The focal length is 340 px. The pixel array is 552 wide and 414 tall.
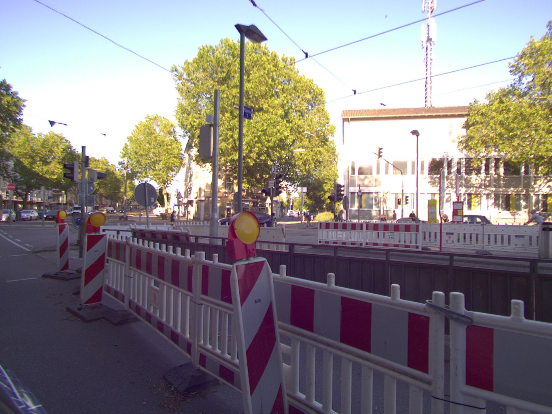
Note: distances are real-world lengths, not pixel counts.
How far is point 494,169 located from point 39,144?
7405cm

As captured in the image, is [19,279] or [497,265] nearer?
[19,279]

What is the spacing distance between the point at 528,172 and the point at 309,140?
24.6 meters

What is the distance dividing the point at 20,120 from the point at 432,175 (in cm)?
4770

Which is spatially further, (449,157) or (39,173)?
(39,173)

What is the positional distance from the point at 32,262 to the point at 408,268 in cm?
1057

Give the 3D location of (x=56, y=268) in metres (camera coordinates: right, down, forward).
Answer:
(-5.66, 1.53, 8.94)

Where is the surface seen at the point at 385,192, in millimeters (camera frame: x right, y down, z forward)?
(12305, -1595, 38358)

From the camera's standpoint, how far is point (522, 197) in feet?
117

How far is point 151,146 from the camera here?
196 feet

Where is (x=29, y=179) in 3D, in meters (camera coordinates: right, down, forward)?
(-44.88, -4.93, 63.15)

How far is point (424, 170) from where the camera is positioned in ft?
123

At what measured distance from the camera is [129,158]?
6074 centimetres

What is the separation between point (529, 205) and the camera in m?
35.5

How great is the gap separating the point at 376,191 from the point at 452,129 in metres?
10.2

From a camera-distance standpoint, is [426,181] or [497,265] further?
[426,181]

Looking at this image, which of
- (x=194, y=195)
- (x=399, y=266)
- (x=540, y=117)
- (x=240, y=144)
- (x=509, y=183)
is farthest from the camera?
(x=194, y=195)

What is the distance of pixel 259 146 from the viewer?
1401 inches

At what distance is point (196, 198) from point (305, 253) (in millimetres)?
45652

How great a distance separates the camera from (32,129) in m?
71.0

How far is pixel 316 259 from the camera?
36.9 ft

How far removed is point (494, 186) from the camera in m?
36.1

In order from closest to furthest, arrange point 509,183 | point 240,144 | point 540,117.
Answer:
point 240,144 → point 540,117 → point 509,183
